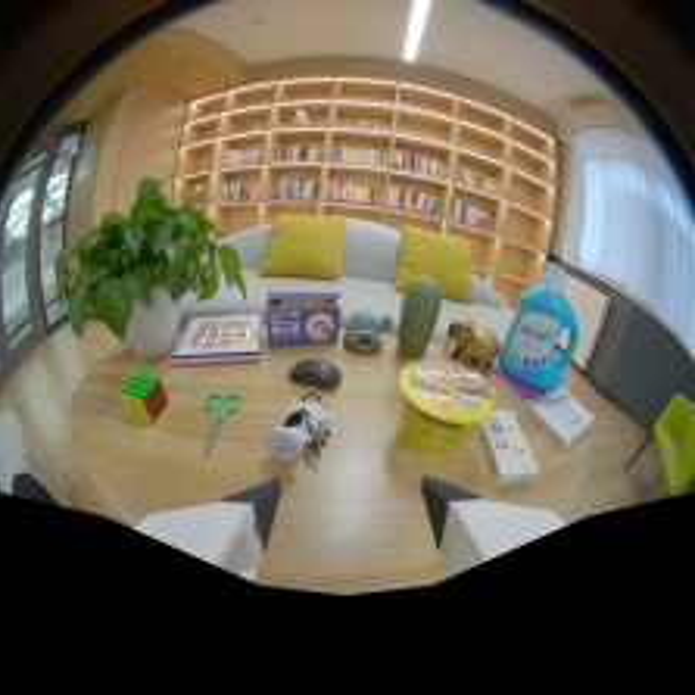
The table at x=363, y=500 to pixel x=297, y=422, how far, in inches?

Approximately 5.0 inches.

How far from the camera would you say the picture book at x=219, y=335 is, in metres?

Looks like 0.567 metres.

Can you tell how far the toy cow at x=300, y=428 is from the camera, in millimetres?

I'd estimate 320 millimetres.

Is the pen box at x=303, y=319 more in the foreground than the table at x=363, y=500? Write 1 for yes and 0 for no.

0

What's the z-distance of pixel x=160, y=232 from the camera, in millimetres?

I'd say 354 millimetres.

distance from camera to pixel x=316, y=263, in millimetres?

1296 millimetres.

